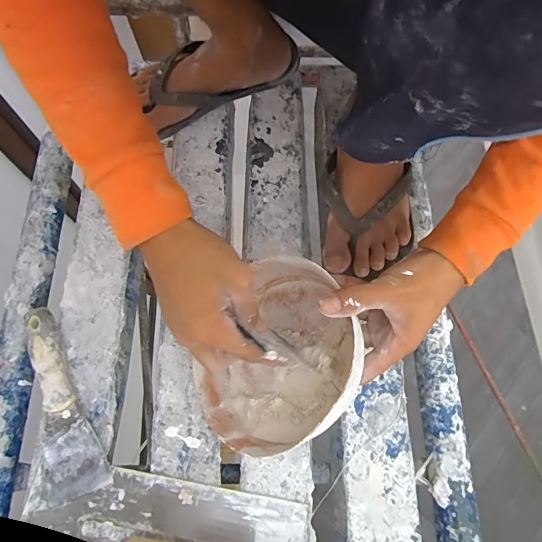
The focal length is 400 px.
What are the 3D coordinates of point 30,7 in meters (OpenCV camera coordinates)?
(-0.149, -0.163, 0.246)

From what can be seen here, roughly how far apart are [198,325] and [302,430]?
0.484 ft

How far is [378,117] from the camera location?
22.9 cm

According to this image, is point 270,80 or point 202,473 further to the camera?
point 270,80

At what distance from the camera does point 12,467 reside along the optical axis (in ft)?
1.296

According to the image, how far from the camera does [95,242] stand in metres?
0.474

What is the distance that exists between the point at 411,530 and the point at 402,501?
0.025 meters

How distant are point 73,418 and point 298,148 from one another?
411mm

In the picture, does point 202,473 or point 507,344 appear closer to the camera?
point 202,473

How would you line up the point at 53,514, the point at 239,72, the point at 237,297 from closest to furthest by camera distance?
the point at 237,297 → the point at 53,514 → the point at 239,72

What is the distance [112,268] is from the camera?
46.4cm

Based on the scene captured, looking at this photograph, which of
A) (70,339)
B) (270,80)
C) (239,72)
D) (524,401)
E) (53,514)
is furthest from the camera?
(524,401)

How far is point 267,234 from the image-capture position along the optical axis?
0.487 meters

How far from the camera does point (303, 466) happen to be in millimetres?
396

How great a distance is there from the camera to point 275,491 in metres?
0.388

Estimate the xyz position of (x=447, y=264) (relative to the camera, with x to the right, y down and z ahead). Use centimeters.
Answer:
(14.3, -0.5, 32.1)

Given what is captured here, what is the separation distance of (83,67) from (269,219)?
10.74 inches

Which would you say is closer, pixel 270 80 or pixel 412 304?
pixel 412 304

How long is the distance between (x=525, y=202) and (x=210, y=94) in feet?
1.237

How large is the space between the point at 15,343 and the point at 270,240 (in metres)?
0.300

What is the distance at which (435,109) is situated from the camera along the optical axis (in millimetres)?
197

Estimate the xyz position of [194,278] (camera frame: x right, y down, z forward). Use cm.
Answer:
(-5.6, 0.5, 29.1)

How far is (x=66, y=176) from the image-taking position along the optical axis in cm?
51.3
